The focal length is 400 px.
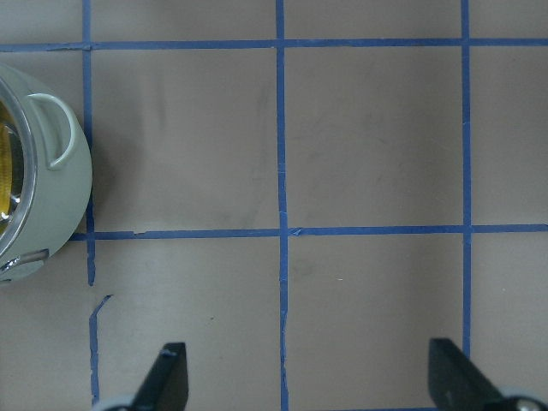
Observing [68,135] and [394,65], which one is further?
[394,65]

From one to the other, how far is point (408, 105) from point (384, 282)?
226 millimetres

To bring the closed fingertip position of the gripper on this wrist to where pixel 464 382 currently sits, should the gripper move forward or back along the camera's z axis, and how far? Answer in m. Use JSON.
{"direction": "back", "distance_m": 0.043}

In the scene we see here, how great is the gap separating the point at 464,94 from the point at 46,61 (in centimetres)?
52.2

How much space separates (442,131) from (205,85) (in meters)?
0.30

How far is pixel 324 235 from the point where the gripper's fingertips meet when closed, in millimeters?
351

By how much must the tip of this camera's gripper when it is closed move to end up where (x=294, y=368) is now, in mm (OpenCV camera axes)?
(13, 151, 353)

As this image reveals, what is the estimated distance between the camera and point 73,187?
426 mm

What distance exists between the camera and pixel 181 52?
493mm

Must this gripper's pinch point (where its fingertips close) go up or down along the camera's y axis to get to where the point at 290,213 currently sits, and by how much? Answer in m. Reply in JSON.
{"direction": "up", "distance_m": 0.049}

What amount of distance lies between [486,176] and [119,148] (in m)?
0.47

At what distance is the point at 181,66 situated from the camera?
494 millimetres

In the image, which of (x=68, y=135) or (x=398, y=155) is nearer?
(x=68, y=135)

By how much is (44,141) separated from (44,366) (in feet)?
1.01

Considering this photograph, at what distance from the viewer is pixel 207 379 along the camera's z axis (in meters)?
0.51

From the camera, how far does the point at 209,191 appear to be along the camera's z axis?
1.646 feet

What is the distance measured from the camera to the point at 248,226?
0.51 meters

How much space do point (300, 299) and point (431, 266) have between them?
173 mm

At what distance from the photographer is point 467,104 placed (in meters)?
0.50

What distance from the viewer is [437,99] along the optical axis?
0.50 metres

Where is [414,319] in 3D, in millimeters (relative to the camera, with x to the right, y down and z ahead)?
(180, 146, 513)

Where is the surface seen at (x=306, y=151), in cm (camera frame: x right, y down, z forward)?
(4.0, -7.0, 50.1)

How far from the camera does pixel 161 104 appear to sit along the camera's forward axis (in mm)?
496

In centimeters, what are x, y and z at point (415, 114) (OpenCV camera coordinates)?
(17.6, -11.6, 49.8)
